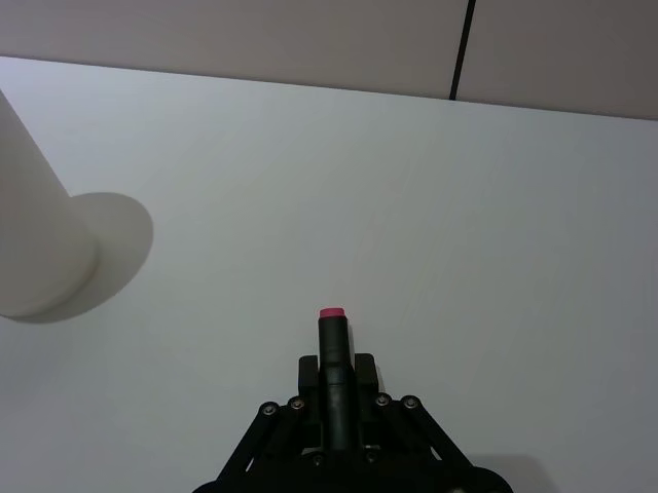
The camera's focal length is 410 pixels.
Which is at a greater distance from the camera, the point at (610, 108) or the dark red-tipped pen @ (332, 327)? The point at (610, 108) is further.
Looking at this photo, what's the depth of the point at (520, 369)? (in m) It's about 0.183 meters away.
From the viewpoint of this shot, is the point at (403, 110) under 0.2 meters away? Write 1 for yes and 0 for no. 0
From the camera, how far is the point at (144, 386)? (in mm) About 187 millimeters.
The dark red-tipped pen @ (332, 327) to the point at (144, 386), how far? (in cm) 9.4 centimeters
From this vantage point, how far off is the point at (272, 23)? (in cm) About 29.7 centimeters.
